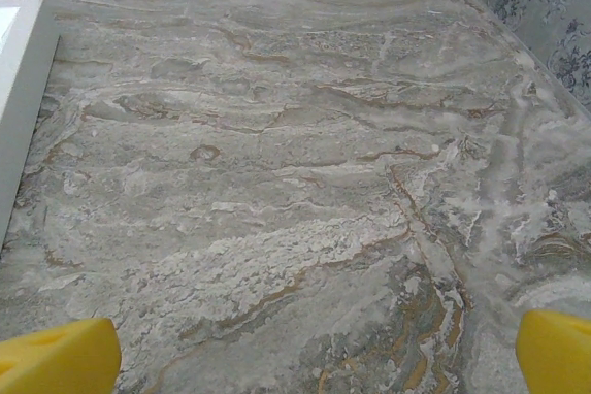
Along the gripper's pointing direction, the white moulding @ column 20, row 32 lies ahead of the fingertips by 0.172 meters.
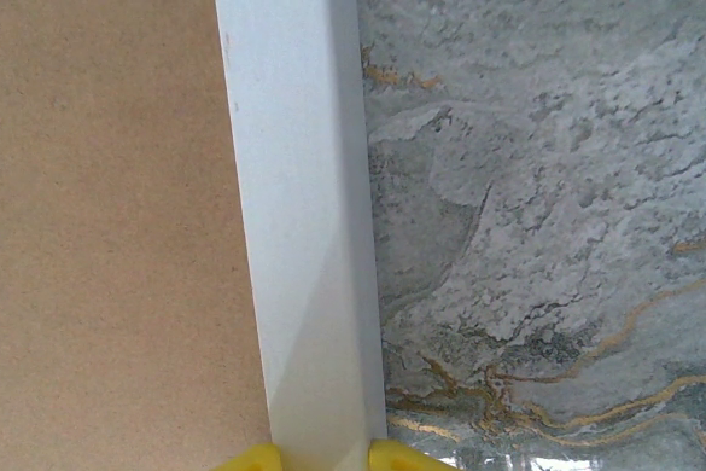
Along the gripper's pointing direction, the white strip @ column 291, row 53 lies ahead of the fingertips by 0.017 meters.
